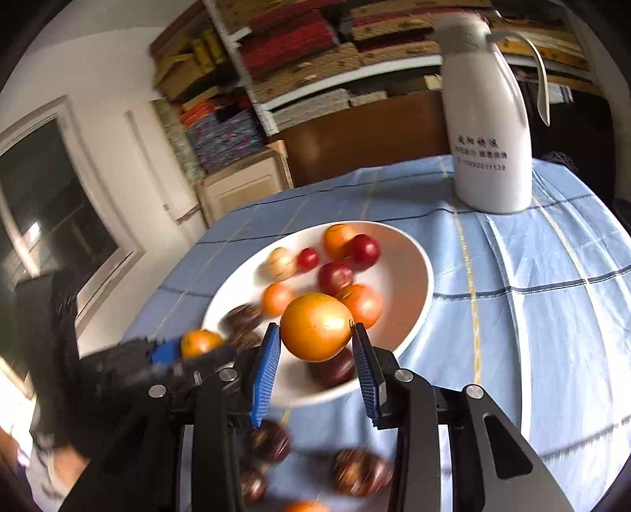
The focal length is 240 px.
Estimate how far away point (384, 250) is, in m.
0.28
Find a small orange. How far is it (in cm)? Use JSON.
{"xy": [277, 297], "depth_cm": 25.6}
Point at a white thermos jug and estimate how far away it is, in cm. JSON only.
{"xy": [483, 102], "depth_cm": 19.9}
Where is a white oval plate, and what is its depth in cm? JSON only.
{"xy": [402, 274], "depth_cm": 24.4}
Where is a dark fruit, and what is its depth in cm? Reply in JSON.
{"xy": [360, 473], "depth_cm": 11.3}
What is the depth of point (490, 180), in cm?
25.7
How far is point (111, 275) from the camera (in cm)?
97.5
